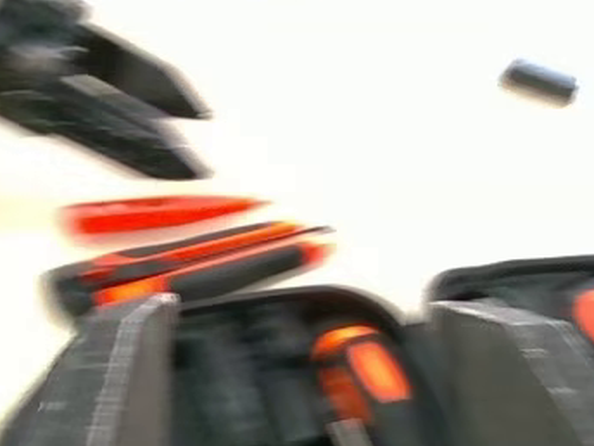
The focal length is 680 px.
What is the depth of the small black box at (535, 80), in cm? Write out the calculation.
Actual span ≈ 5.5 cm
Edges: (505, 69), (575, 94)
Span in pixels = sqrt((575 - 505)^2 + (94 - 69)^2) = 74 px
Distance from the camera = focal length * actual span / span in pixels = 680 * 5.5 / 74 = 50.5 cm
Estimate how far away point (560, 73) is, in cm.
50.8
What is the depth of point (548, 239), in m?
0.350
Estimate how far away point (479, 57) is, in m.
0.567
